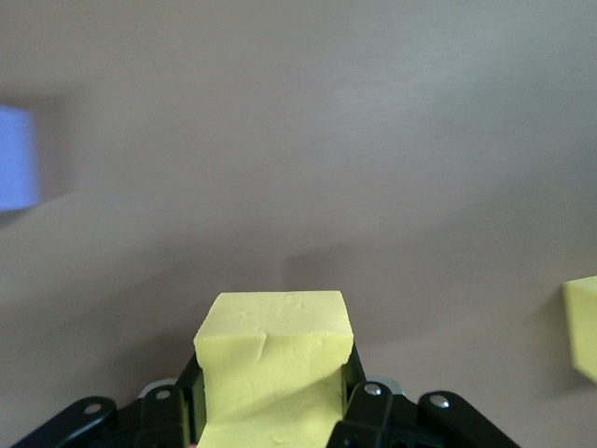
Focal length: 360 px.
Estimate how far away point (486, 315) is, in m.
0.235
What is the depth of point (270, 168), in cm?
22.7
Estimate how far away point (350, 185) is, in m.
0.227
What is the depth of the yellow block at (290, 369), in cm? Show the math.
Real span ≈ 5.0 cm
Opposite edges: (203, 369), (340, 369)
Span in the image = 340 - 203 = 137 px
Distance from the camera = focal length * real span / span in the image = 360 * 5.0 / 137 = 13.1 cm
